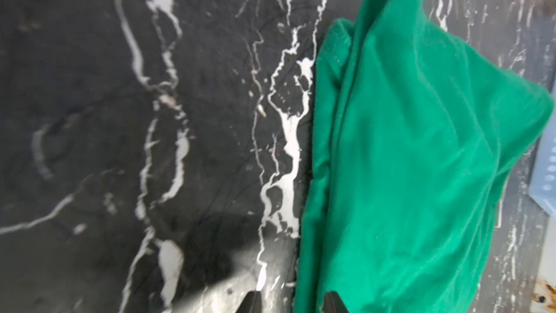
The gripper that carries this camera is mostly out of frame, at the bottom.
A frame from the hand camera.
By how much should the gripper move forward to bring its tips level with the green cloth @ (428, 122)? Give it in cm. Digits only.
6.3
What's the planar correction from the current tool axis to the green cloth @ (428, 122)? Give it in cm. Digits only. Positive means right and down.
[+7.7, -6.0]
